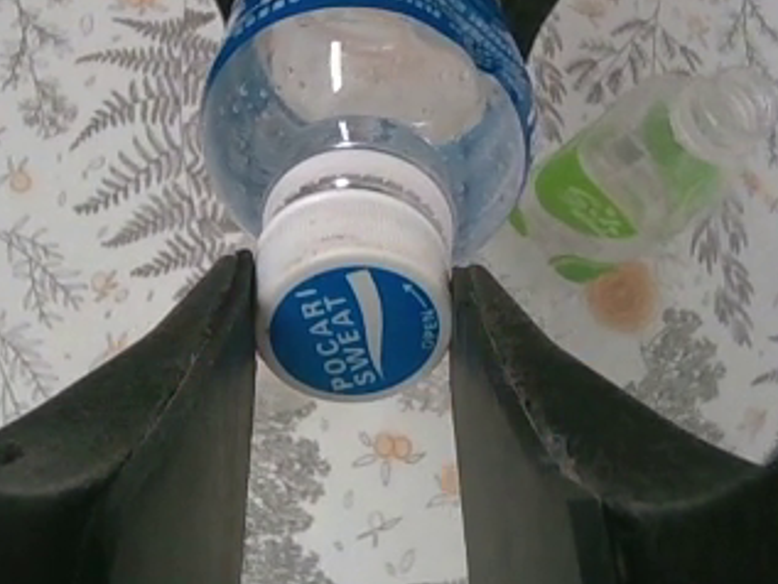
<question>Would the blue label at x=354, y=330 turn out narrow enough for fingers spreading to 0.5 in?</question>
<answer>no</answer>
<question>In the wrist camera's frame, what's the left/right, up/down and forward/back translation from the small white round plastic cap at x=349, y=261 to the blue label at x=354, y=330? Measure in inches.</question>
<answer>right 0.0, down 0.4, forward 0.2</answer>
